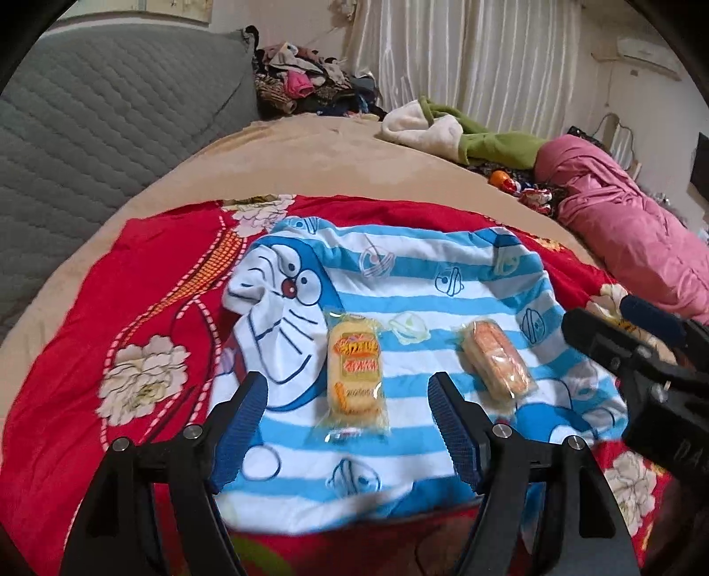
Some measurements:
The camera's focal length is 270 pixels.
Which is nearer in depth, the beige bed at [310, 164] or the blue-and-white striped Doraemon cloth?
The blue-and-white striped Doraemon cloth.
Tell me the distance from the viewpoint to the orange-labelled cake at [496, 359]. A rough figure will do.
About 20 centimetres.
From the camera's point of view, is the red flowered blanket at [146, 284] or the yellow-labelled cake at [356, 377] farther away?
The red flowered blanket.
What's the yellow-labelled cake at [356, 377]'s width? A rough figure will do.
About 4 centimetres.
